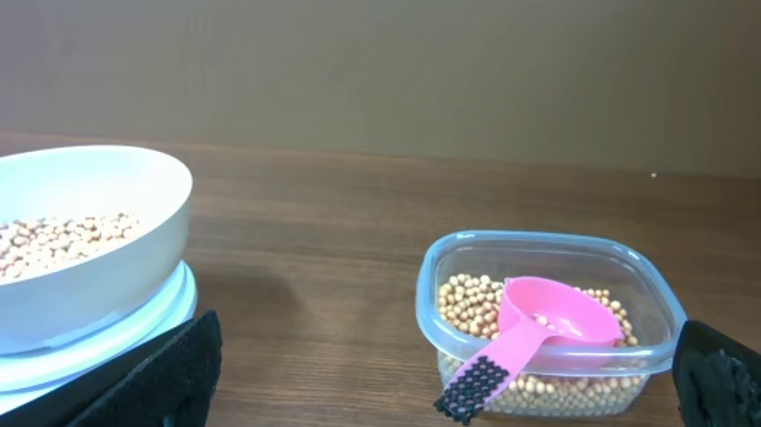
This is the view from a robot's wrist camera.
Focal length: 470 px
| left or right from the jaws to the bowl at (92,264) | left |
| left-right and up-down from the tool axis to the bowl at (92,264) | left: 186 mm, down: 73 mm |
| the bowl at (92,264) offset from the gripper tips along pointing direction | 126 mm |
